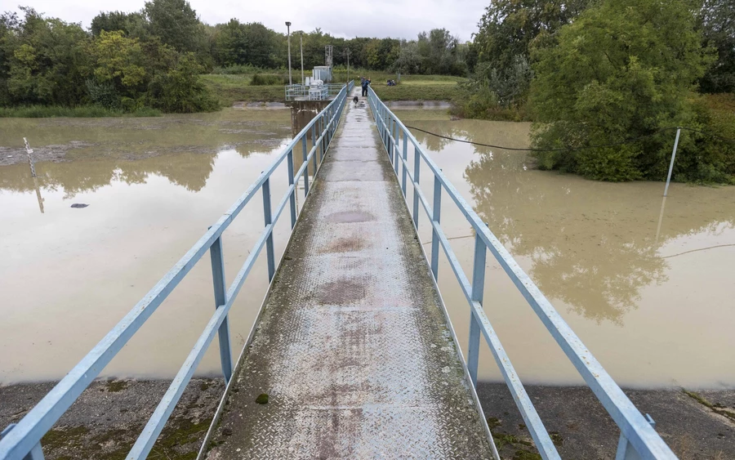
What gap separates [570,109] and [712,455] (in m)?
10.7

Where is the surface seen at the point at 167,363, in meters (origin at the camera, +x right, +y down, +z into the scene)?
(-1.92, 1.28, 5.04)

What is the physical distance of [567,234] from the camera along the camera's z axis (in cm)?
869

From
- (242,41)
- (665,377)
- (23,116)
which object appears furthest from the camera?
(242,41)

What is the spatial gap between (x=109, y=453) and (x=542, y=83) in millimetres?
12774

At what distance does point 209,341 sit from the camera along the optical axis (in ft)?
8.55

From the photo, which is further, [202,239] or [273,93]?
[273,93]

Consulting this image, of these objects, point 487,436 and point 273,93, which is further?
point 273,93

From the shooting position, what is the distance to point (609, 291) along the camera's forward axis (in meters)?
6.58

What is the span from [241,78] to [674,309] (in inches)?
2013

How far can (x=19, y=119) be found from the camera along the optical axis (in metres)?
29.9

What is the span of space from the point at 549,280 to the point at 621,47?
26.1ft

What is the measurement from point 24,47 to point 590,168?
34830 millimetres

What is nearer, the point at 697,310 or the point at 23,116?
the point at 697,310

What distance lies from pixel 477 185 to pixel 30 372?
9.85 m

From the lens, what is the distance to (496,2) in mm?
28547

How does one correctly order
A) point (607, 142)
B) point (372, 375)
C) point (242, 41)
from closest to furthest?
point (372, 375) → point (607, 142) → point (242, 41)

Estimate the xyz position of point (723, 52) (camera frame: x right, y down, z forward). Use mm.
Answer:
(17200, -8570, 25344)

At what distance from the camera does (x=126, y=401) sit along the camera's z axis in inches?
173

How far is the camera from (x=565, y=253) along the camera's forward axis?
779 cm

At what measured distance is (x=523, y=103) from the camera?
86.0 feet

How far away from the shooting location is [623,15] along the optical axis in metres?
11.8

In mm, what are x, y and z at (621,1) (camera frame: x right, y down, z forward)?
(5889, -5294, 12133)
